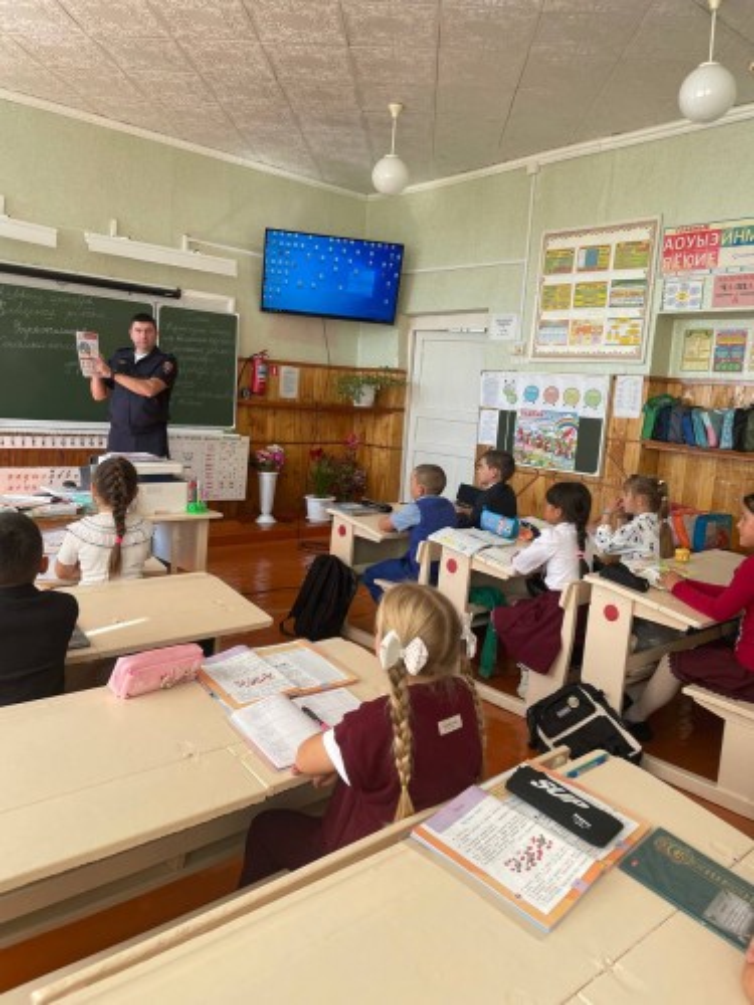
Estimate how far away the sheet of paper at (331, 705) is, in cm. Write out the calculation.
Edge pixels: (305, 713), (360, 700)
True span ≈ 13.4 cm
Apparent span = √((360 - 305)² + (713 - 700)²) = 57 px
Focal length ≈ 740 px
Distance from the camera = focal length × true span / apparent span = 740 × 13.4 / 57 = 174.0 cm
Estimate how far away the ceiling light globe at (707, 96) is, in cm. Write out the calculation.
Edge pixels: (706, 61), (706, 123)
True span ≈ 25.3 cm
Apparent span = 123 - 61 = 62 px
Distance from the camera = focal length × true span / apparent span = 740 × 25.3 / 62 = 302.0 cm
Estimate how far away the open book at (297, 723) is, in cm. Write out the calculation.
Edge pixels: (266, 761), (346, 689)
True span ≈ 23.6 cm
Apparent span = √((346 - 266)² + (761 - 689)²) = 108 px
Distance from the camera = focal length × true span / apparent span = 740 × 23.6 / 108 = 161.7 cm
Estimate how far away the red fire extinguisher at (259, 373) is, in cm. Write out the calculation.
Edge pixels: (260, 351), (258, 395)
True span ≈ 39.3 cm
Apparent span = √((260 - 258)² + (395 - 351)²) = 44 px
Distance from the camera = focal length × true span / apparent span = 740 × 39.3 / 44 = 661.0 cm
